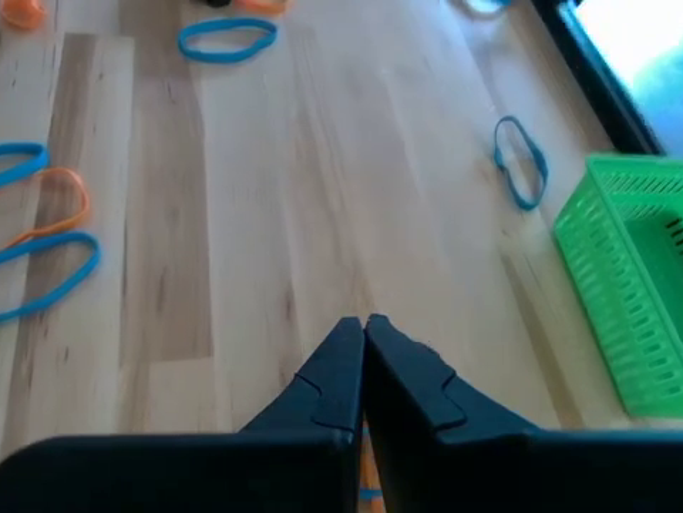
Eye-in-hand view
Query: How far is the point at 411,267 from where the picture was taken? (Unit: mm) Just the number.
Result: 276
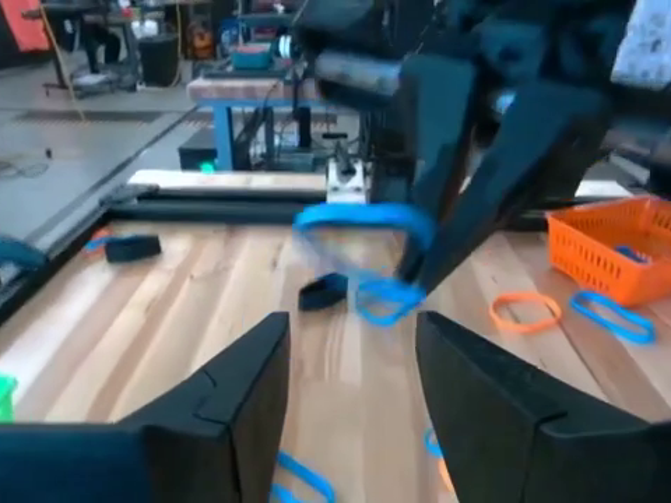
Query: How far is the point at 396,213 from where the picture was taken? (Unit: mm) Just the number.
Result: 162
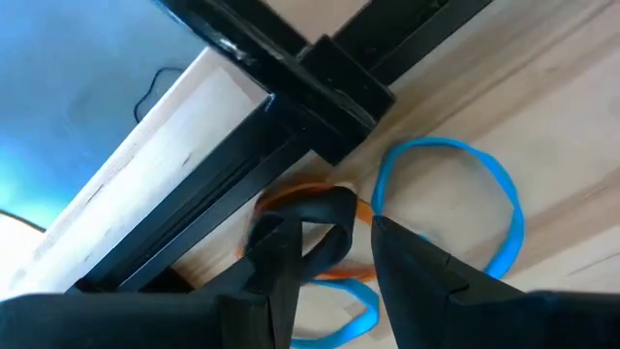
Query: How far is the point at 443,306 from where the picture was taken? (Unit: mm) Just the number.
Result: 61
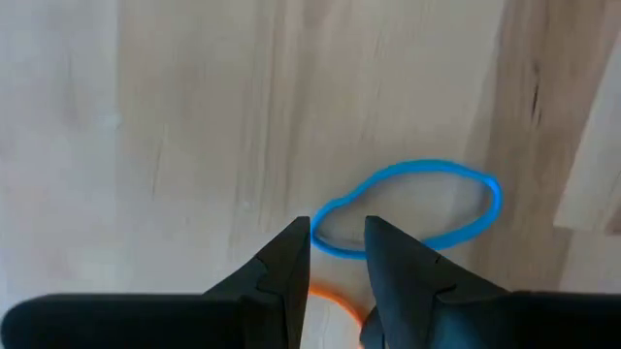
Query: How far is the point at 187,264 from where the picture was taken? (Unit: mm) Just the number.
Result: 131
